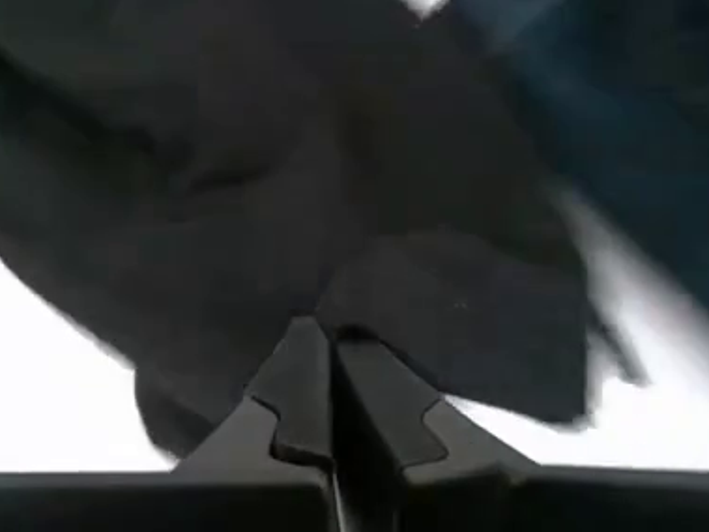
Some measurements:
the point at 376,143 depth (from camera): 238 millimeters.
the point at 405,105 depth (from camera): 242 millimeters.
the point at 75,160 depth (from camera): 226 millimeters.
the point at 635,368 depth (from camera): 250 millimeters.
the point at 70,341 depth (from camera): 237 millimeters.
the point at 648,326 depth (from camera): 254 millimeters.
